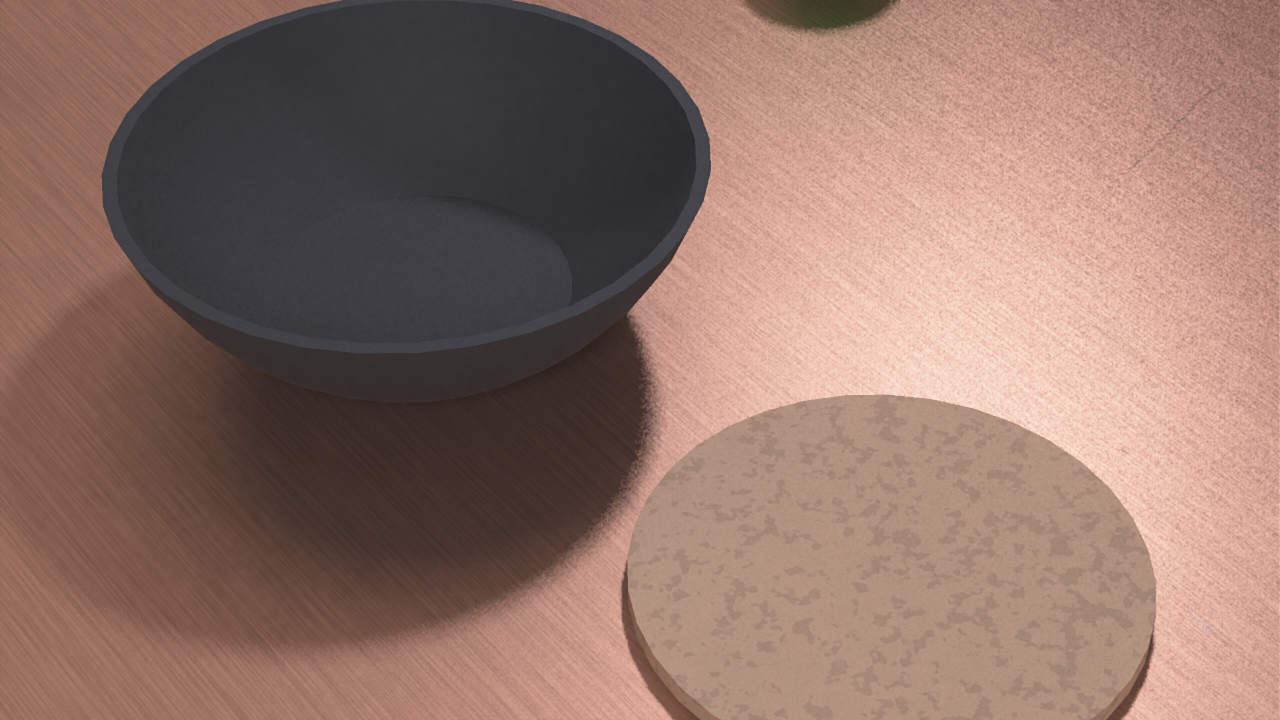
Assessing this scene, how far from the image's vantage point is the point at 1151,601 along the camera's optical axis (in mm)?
456

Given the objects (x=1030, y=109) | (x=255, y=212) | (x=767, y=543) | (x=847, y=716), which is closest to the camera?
(x=847, y=716)

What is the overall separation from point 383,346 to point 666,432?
0.223ft

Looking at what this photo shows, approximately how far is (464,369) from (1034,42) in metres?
0.20

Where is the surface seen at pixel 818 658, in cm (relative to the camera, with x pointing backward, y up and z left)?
(-44.5, -5.4, -3.2)

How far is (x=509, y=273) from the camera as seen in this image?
1.736ft

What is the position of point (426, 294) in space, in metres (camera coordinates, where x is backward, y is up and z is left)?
(-0.524, 0.014, 0.045)

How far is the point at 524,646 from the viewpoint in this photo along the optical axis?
1.486ft

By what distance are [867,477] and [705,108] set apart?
134mm

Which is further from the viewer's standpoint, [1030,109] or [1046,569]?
[1030,109]

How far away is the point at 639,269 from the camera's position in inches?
18.69

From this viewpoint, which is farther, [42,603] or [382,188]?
[382,188]

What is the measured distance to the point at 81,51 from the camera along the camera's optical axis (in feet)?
1.97

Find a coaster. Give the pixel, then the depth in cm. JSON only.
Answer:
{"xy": [889, 570], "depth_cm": 46.2}

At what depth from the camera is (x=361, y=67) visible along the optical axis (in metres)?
0.55

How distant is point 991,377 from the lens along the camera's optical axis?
509 millimetres

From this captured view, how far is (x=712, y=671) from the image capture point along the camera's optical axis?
0.44 m
